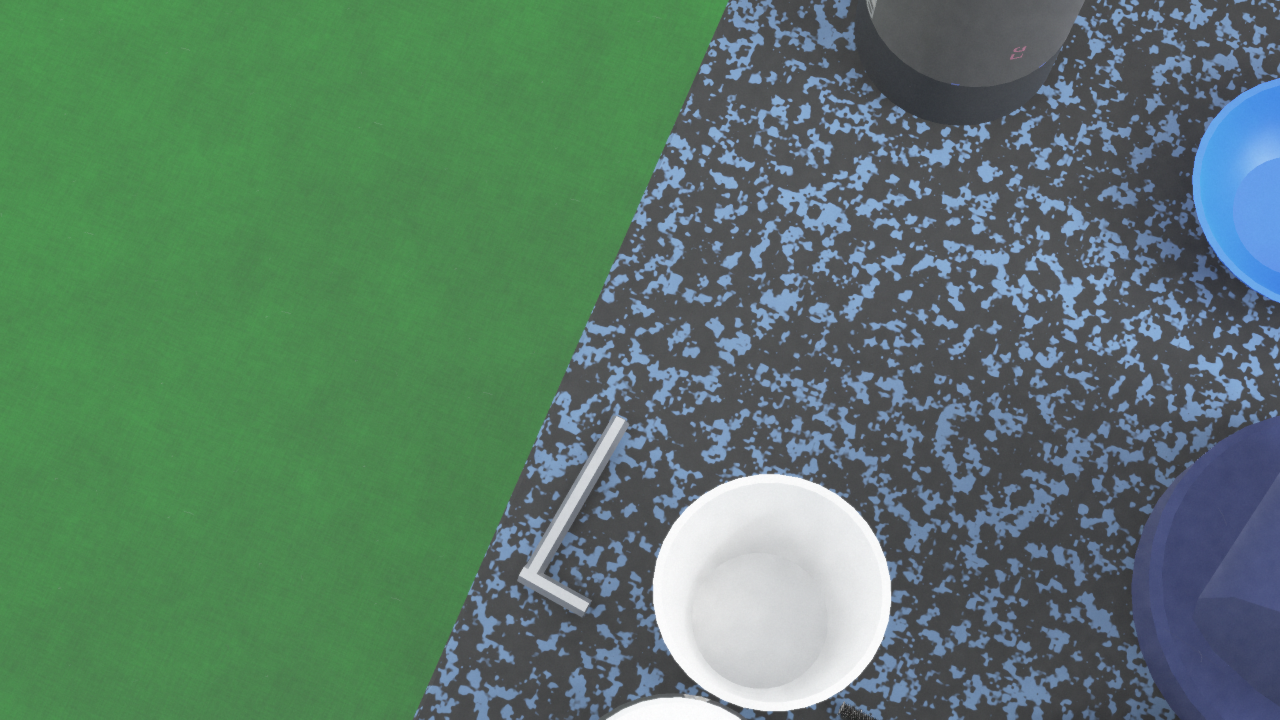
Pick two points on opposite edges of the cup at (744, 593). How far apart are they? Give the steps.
Actual size ≈ 8.5 cm
Edge pixels: (653, 593), (890, 593)
Size in pixels = 890 - 653 = 237 px
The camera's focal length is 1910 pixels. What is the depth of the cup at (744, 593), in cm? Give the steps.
Distance from the camera = focal length × actual size / size in pixels = 1910 × 8.5 / 237 = 68.5 cm
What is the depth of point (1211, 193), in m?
0.790
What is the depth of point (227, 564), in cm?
140.7
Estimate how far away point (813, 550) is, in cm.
73.7
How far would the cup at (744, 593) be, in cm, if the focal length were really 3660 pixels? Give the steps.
Distance from the camera = focal length × actual size / size in pixels = 3660 × 8.5 / 237 = 131.3 cm
